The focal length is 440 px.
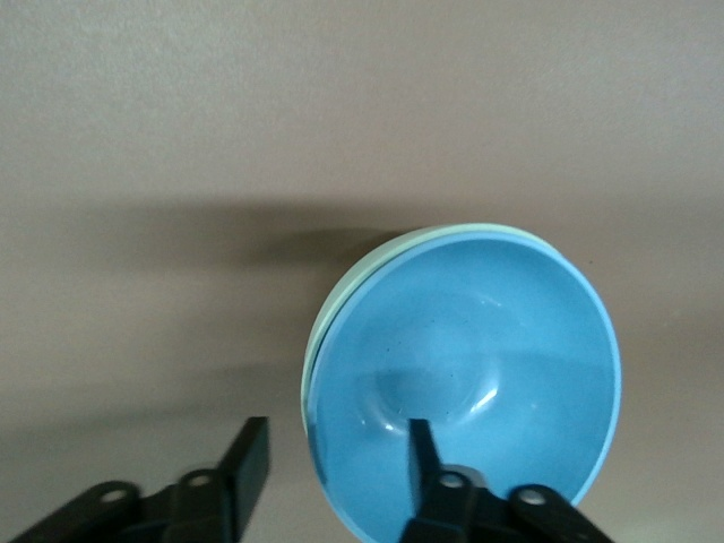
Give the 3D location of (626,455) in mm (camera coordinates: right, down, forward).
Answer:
(191, 131, 319)

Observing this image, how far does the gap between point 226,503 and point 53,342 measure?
0.131 meters

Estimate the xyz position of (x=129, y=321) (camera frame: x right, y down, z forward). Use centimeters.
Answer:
(-10.5, 2.0, 19.4)

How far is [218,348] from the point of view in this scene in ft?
0.689

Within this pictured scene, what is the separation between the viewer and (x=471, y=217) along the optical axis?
0.744ft

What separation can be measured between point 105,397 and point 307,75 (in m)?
0.171

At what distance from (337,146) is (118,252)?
0.344ft

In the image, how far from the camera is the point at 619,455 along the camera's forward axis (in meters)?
0.316

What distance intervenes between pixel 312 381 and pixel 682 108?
0.825 ft

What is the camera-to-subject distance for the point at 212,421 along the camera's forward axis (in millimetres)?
220

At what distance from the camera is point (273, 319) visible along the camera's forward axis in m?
0.213

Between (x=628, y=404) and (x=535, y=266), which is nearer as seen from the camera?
(x=535, y=266)

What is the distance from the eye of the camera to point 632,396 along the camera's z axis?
304 millimetres

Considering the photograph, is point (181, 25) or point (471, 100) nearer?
point (181, 25)

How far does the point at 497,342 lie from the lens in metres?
0.219

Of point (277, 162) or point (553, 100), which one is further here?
point (553, 100)

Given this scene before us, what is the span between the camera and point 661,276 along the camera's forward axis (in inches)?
10.94

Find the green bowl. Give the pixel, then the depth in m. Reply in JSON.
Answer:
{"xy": [329, 309], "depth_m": 0.173}
